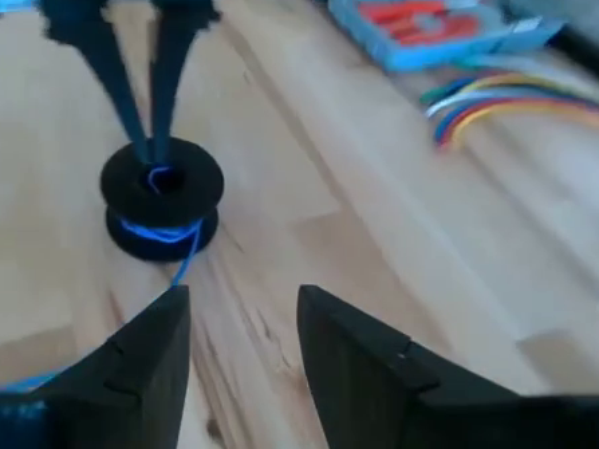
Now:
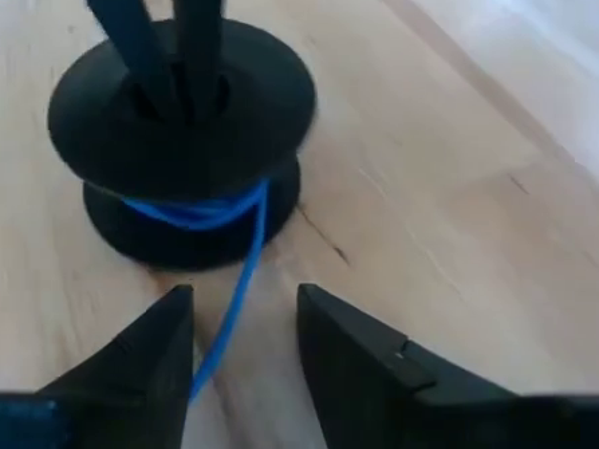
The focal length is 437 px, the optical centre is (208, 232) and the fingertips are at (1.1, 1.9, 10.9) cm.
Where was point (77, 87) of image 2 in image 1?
[114, 170]
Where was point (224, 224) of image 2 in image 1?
[181, 240]
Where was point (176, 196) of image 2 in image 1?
[160, 225]
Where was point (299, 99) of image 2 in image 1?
[217, 184]
